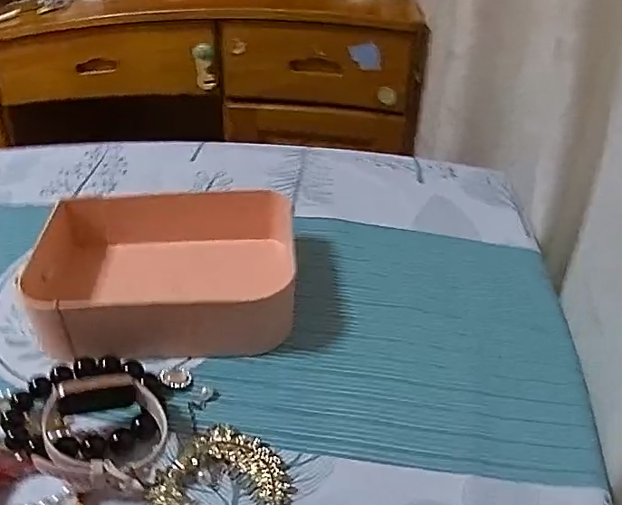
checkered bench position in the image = no checkered bench visible
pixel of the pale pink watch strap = (92, 471)
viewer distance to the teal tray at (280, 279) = not in the image
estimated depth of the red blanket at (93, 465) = not found
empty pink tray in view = yes
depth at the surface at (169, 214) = 41.5 cm
